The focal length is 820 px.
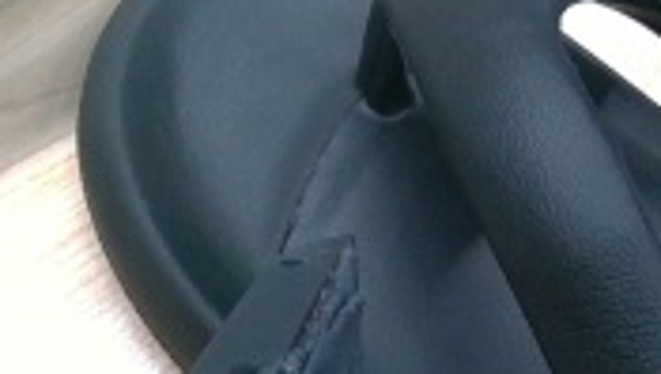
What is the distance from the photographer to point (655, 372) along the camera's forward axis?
11.3 centimetres

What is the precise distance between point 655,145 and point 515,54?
58mm

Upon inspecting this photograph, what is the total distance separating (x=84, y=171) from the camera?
0.175 m

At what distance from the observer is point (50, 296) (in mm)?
173

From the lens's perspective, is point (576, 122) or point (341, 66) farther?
point (341, 66)

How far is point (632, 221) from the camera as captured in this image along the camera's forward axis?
119 mm

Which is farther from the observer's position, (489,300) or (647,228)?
(489,300)

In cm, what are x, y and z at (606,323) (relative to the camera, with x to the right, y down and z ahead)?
(4.1, 2.0, 11.6)

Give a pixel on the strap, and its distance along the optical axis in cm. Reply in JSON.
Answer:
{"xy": [587, 251], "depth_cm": 11.9}

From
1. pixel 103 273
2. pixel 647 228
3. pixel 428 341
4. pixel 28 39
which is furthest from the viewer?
pixel 28 39

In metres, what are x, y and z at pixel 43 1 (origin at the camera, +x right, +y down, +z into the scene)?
(-0.064, -0.042, 0.210)

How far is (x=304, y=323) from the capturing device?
0.272ft

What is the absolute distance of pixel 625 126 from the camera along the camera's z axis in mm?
176

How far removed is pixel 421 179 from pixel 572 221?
55 mm

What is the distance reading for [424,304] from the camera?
0.518ft

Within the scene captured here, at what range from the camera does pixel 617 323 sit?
4.55 inches

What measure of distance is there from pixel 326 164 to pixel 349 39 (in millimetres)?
33
